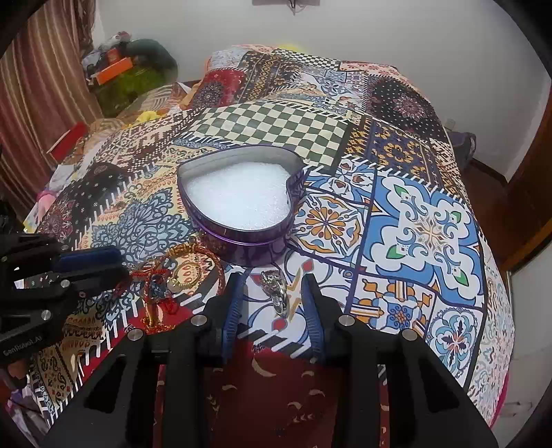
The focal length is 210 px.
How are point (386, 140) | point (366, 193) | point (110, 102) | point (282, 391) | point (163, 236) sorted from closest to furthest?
point (282, 391), point (163, 236), point (366, 193), point (386, 140), point (110, 102)

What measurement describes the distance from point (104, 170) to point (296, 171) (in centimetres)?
24.9

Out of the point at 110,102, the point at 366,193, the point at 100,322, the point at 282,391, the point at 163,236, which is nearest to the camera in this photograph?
the point at 282,391

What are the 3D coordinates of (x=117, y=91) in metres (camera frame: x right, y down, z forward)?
(-1.100, -0.994, 1.005)

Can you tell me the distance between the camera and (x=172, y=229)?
0.518 ft

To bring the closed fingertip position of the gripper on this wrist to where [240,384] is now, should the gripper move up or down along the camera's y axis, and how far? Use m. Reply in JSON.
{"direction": "down", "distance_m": 0.035}

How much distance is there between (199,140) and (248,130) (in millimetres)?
63

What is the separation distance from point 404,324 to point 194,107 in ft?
2.176

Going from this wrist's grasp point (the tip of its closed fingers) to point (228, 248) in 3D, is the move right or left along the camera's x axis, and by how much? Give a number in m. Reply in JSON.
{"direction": "left", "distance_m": 0.026}

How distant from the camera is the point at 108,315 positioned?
0.349 ft

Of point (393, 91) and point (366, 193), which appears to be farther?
point (393, 91)

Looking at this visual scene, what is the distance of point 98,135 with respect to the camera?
2.159 ft

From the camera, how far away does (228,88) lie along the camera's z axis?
49.7cm

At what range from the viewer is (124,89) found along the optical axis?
1.000 metres

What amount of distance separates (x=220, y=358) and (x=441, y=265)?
0.177m

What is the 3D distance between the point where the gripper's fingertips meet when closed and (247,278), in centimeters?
1.5

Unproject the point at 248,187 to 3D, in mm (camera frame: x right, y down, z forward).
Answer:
(-15, -29, 155)

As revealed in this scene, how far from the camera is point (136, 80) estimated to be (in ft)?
3.424

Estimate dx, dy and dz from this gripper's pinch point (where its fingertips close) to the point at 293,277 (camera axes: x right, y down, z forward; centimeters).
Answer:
(1.4, -0.5, 0.5)

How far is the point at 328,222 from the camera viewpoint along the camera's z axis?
16.6cm

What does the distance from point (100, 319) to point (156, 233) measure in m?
0.083

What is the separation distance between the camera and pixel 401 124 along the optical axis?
1.382 ft

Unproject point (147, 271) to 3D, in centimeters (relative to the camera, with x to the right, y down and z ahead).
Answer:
(-8.7, 3.1, 13.3)

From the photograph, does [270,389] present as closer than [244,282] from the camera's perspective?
Yes

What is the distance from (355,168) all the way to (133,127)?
1.168 feet

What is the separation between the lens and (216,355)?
6.2 centimetres

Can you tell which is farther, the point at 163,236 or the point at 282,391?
the point at 163,236
